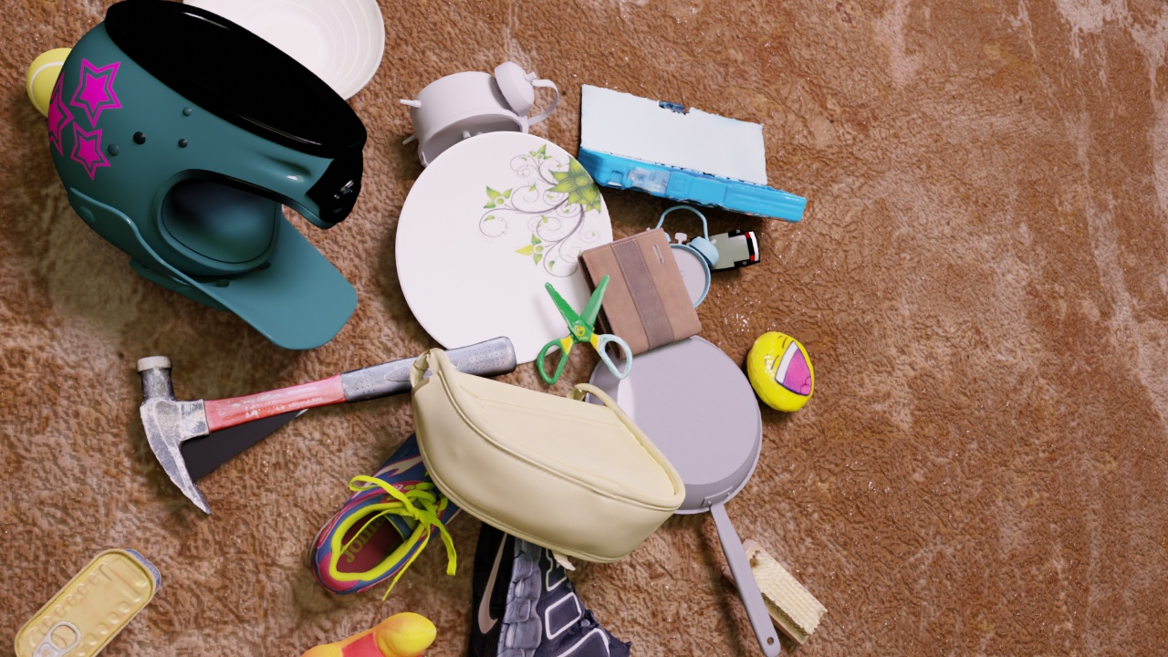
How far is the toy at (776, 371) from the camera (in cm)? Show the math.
Endpoints: (780, 332), (780, 411)
Actual span ≈ 8.9 cm
Apparent span = 411 − 332 = 79 px
Focal length ≈ 840 px
Depth = focal length × actual span ÷ apparent span = 840 × 8.9 ÷ 79 = 94.6 cm
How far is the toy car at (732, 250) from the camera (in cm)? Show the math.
Endpoints: (710, 240), (758, 240)
Actual span ≈ 5.4 cm
Apparent span = 758 − 710 = 48 px
Depth = focal length × actual span ÷ apparent span = 840 × 5.4 ÷ 48 = 94.5 cm
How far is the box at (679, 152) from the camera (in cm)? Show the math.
Endpoints: (578, 149), (805, 198)
Actual span ≈ 26.2 cm
Apparent span = √((805 − 578)² + (198 − 149)²) = 232 px
Depth = focal length × actual span ÷ apparent span = 840 × 26.2 ÷ 232 = 94.9 cm
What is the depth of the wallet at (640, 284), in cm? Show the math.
Endpoints: (621, 238), (662, 346)
Actual span ≈ 11.9 cm
Apparent span = √((662 − 621)² + (346 − 238)²) = 116 px
Depth = focal length × actual span ÷ apparent span = 840 × 11.9 ÷ 116 = 86.2 cm
